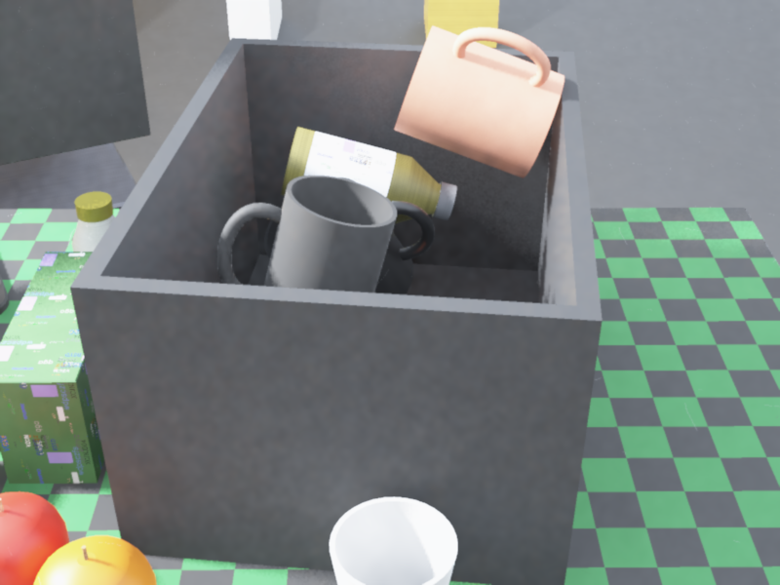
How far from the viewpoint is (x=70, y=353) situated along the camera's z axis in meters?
0.748

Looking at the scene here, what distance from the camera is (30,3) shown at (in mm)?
902

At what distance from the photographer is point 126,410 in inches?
25.45

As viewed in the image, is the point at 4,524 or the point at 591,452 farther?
the point at 591,452

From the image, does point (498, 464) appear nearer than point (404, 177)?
Yes

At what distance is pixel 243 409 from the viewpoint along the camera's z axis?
2.084ft

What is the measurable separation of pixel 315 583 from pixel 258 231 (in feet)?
1.370

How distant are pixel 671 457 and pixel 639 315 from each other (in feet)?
0.619

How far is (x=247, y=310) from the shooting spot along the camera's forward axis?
23.36 inches

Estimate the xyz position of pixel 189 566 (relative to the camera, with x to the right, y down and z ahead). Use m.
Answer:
(-0.136, 0.186, 0.711)

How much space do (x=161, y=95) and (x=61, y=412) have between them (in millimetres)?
3035

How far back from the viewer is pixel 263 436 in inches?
25.43

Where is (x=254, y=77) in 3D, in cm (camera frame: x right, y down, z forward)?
(-12.0, -19.1, 93.2)

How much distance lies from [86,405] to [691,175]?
2.677 m

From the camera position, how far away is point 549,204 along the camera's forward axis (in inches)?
35.34

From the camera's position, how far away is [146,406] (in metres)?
0.642

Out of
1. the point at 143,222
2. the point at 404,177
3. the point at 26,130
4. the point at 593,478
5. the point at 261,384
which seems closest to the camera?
the point at 261,384
